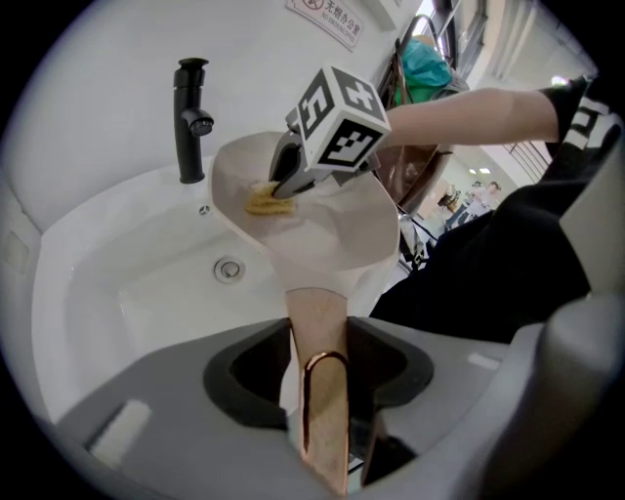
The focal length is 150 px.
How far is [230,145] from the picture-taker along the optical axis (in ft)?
0.610

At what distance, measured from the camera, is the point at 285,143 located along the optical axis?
188 mm

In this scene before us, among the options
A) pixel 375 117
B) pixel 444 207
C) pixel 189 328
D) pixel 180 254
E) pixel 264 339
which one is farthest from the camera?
pixel 444 207

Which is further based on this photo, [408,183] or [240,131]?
[408,183]

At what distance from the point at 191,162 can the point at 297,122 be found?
0.189 m

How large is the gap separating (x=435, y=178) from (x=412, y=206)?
8.44 inches

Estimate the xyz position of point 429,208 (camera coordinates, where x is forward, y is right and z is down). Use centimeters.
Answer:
(204.1, 189.9, -68.2)

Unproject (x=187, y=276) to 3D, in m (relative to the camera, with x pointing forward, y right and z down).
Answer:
(0.232, -0.248, 0.053)

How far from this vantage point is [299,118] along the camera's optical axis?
0.407ft

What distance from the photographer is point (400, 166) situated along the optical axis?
1.275 ft

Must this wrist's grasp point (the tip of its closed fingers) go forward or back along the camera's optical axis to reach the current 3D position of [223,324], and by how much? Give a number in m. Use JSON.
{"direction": "forward", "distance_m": 0.113}

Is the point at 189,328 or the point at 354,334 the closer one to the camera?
the point at 354,334

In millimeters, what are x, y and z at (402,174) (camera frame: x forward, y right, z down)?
(398, 280, -240)

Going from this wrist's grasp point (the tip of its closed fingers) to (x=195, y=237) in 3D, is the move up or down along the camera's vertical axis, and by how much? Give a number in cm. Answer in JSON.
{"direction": "up", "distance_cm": 7.7}

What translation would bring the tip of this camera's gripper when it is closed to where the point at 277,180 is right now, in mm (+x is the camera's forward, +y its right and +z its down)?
(121, -70, -170)

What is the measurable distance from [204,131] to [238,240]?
0.761ft

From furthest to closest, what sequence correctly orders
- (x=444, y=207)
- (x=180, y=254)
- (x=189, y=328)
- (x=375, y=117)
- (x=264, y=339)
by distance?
(x=444, y=207)
(x=180, y=254)
(x=189, y=328)
(x=375, y=117)
(x=264, y=339)

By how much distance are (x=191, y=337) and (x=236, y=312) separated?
0.094 metres

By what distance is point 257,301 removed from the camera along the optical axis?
26.6cm

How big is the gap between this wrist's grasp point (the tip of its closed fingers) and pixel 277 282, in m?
0.206

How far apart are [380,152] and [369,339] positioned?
525 millimetres

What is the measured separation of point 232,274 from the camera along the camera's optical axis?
0.273 meters

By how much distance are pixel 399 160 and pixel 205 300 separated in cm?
61.7

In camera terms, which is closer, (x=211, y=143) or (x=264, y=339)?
(x=264, y=339)

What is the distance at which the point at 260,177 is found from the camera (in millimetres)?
258

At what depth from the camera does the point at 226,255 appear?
285 millimetres

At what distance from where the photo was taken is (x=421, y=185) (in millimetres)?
417
